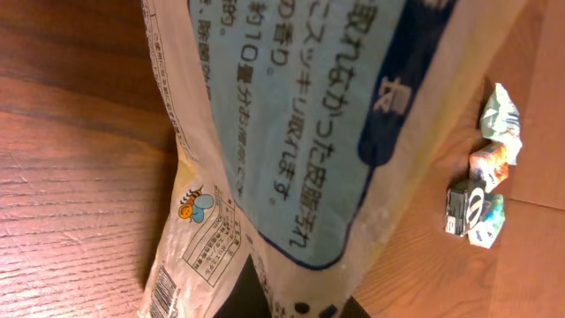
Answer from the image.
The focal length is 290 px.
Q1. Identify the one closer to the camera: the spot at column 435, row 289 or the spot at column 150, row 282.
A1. the spot at column 150, row 282

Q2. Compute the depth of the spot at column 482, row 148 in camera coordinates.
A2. around 42.0 cm

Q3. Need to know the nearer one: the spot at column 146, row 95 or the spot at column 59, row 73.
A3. the spot at column 59, row 73

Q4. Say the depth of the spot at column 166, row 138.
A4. around 15.5 cm

